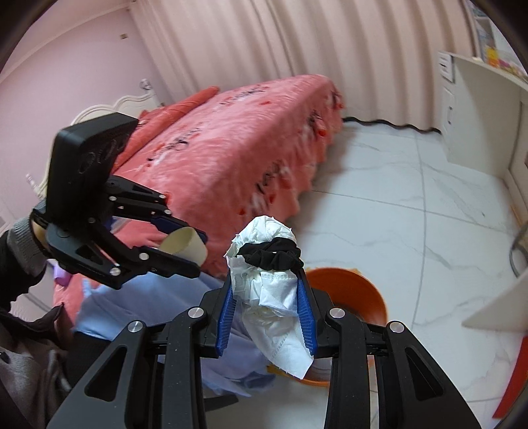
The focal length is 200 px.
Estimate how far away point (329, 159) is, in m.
1.21
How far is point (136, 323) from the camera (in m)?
0.07
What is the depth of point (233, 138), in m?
0.58
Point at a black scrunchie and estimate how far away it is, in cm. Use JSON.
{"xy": [274, 254], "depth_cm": 10.7}
